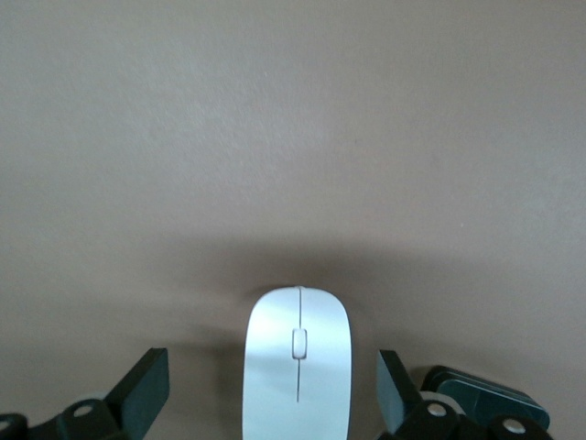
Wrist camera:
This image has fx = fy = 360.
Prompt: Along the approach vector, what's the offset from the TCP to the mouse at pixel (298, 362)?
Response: Around 27 millimetres forward.

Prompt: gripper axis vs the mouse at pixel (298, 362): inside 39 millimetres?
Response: Yes

